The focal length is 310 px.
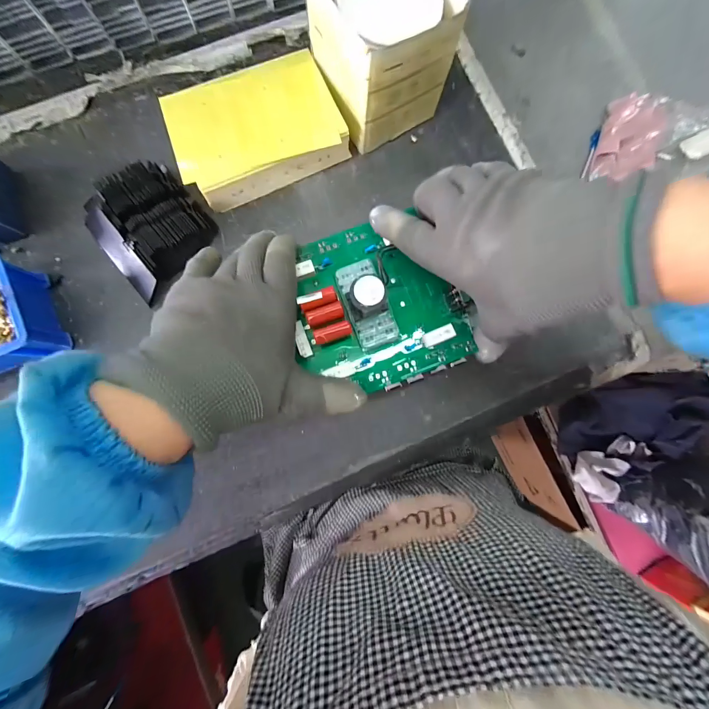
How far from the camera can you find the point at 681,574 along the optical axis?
0.699 m

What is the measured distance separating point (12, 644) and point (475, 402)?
0.349 m

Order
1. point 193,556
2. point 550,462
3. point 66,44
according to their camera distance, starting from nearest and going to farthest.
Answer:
point 193,556 → point 66,44 → point 550,462

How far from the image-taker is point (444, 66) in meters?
0.320

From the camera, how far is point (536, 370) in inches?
13.11

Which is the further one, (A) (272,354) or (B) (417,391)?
(B) (417,391)

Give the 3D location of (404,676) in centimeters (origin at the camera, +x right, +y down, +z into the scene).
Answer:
(2.2, 14.4, 13.9)

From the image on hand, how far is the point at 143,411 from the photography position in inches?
5.88

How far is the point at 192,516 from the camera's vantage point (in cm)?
31.2

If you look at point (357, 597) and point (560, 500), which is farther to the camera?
point (560, 500)

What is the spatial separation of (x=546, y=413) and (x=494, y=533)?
0.678 m

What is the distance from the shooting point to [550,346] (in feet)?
1.073

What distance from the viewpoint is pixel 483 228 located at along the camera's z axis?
0.176m

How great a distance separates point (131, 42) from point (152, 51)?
0.024 m

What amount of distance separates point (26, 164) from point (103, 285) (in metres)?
0.174

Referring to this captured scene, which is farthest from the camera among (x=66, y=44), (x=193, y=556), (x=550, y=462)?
(x=550, y=462)

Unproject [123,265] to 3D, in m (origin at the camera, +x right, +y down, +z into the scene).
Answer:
(-0.244, -0.094, 0.329)

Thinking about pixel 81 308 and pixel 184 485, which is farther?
pixel 81 308

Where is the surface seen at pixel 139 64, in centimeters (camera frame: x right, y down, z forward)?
(-25.5, -34.5, 37.0)

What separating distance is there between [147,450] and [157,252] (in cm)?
23.9

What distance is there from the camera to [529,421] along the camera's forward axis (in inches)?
32.79

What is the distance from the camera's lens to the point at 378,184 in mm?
365

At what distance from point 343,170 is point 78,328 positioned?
1.111 ft
